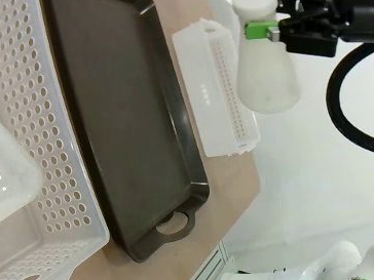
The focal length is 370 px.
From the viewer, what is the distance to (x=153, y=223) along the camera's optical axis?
1.706ft

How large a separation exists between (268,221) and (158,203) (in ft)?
4.612

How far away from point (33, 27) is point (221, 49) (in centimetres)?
65.7

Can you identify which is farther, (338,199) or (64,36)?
(338,199)

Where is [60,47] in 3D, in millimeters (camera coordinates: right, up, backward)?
(-151, 111, -416)

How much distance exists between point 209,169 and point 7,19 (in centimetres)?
53.4

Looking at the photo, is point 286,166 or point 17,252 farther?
point 286,166

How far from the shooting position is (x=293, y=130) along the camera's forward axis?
5.581 ft

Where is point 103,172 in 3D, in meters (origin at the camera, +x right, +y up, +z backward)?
(-0.104, -0.039, -0.452)

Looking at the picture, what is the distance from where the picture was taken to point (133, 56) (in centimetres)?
59.6

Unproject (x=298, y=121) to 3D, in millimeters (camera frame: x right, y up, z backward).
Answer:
(517, 92, -1683)

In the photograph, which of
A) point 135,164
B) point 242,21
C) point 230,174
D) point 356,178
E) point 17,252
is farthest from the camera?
point 356,178

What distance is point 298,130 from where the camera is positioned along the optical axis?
1.691m

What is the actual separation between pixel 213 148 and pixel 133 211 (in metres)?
0.317

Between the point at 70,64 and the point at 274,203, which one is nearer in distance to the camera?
the point at 70,64

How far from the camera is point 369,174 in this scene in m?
1.576

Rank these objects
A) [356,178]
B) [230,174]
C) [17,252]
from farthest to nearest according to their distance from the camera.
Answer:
[356,178] > [230,174] > [17,252]

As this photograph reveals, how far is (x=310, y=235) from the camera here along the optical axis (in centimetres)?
175.8

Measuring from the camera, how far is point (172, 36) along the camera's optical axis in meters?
0.756

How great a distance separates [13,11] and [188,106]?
18.88 inches

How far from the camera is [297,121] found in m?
1.684

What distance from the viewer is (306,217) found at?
5.746 ft

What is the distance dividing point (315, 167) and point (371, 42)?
1.360 m
